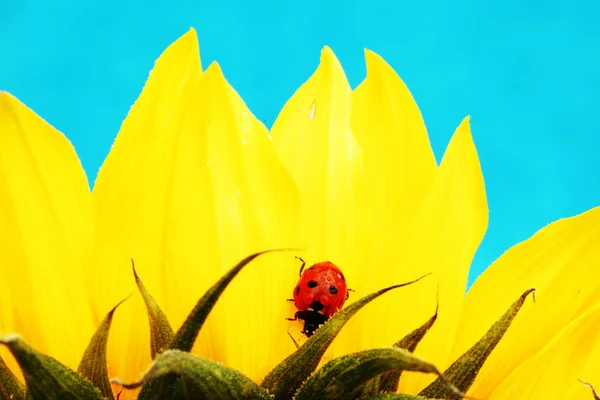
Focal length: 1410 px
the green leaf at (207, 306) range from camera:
12.8 centimeters
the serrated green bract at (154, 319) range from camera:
13.4 centimeters
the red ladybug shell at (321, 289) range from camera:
14.7 centimeters
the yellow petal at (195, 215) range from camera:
14.8 centimeters
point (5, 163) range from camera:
14.7 centimeters
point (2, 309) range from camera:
14.7 centimeters
